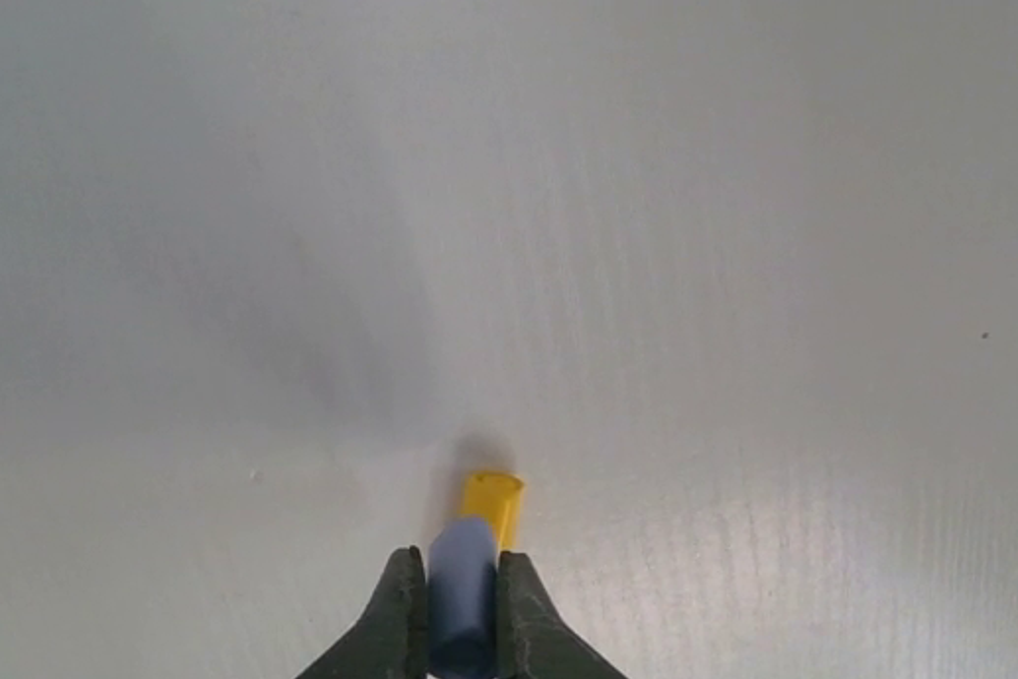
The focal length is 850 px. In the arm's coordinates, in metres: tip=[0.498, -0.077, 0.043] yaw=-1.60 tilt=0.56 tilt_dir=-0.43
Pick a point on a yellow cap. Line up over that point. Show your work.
Yellow cap: pixel (493, 491)
Spot straight below the gripper: (440, 509)
Gap right in the picture ≈ 0.010 m
Gap up in the picture ≈ 0.005 m
Picture right, in the arm's axes = (cos(yaw), sin(yaw)) = (cos(-1.60), sin(-1.60)) = (-0.029, -1.000)
Picture up, in the arm's axes = (-sin(yaw), cos(yaw)) = (1.000, -0.029)
Move = gap right · picture right + gap up · picture up = 0.010 · (-0.029, -1.000) + 0.005 · (1.000, -0.029) = (0.005, -0.010) m
New position = tip + move = (0.498, -0.077) + (0.005, -0.010) = (0.503, -0.087) m
Length of the move = √(0.005² + (-0.010)²) = 0.011 m
Lined up already (within 0.02 m)? 0.011 < 0.02, so yes
